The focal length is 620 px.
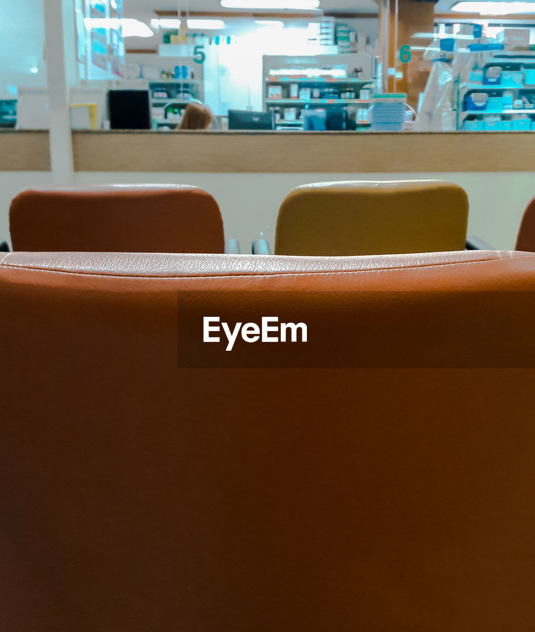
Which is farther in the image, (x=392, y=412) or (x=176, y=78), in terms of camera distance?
(x=176, y=78)

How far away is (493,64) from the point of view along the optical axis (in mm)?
7899

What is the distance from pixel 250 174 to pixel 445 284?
3127 mm

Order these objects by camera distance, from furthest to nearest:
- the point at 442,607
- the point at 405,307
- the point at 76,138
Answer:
the point at 76,138
the point at 442,607
the point at 405,307

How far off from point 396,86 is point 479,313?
8736 millimetres

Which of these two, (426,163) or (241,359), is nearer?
(241,359)

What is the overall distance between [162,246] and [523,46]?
7.73 metres

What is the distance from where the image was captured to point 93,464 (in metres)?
0.43

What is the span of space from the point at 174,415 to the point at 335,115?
3.95 metres

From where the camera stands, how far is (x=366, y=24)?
1024 cm

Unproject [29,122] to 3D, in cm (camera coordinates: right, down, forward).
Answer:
(-135, -110, 356)

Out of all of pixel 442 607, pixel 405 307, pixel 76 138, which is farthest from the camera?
pixel 76 138

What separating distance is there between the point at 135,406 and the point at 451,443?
211 millimetres

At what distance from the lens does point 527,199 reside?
11.3 ft

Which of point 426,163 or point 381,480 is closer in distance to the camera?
point 381,480

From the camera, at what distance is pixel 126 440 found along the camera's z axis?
1.36 ft

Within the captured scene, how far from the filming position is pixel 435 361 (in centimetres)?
39

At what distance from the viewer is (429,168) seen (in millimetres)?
3420

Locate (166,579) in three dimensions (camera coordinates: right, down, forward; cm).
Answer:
(-8, 20, 46)

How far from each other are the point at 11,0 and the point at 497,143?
5135 mm

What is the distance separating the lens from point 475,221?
11.5ft

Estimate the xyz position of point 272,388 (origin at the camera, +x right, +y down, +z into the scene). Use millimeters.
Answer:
(3, 47, 399)

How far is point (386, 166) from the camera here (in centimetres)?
341
